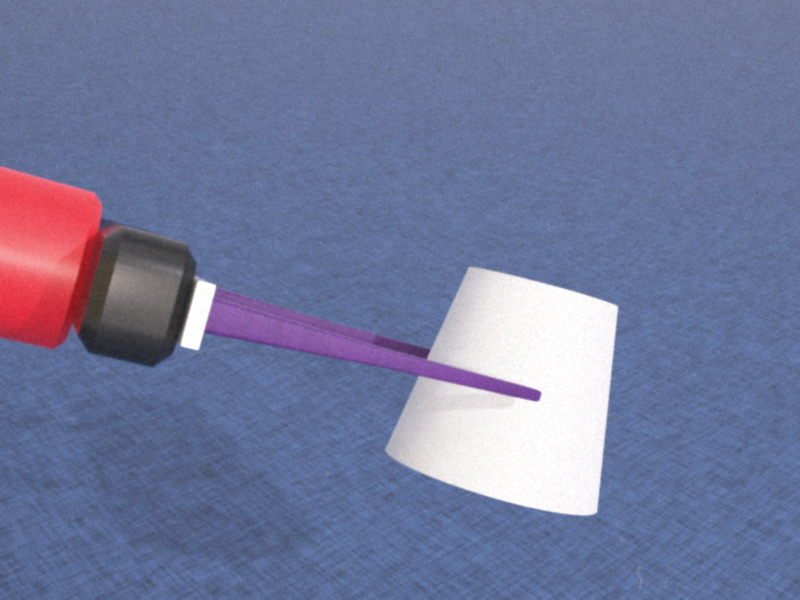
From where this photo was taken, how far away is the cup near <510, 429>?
14.9 inches
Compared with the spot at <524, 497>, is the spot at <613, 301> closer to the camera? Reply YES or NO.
NO
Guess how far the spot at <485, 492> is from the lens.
14.8 inches
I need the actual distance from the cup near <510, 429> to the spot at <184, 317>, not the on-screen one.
5.1 inches
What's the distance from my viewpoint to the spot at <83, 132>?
49.4 inches
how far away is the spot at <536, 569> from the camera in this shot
22.2 inches
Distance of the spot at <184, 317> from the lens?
12.4 inches
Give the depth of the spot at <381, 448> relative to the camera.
26.2 inches
